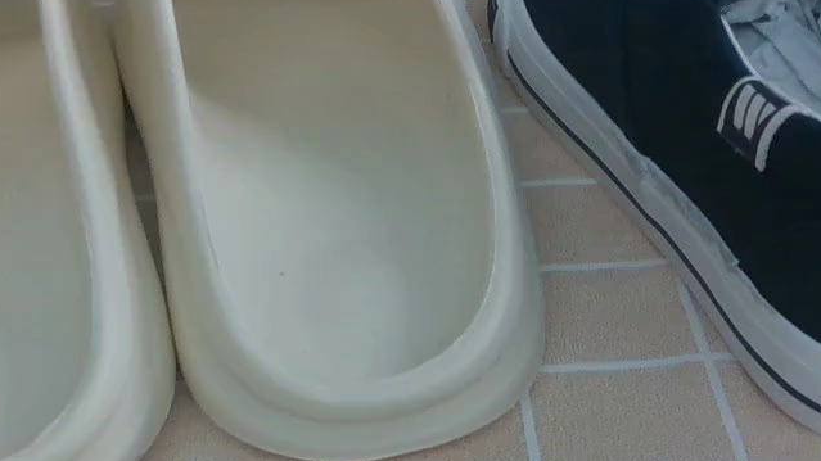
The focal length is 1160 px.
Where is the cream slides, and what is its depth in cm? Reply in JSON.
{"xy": [332, 158], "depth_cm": 38.9}
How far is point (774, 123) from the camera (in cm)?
29.2
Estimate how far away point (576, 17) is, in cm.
37.8
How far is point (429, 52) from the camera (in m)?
0.39
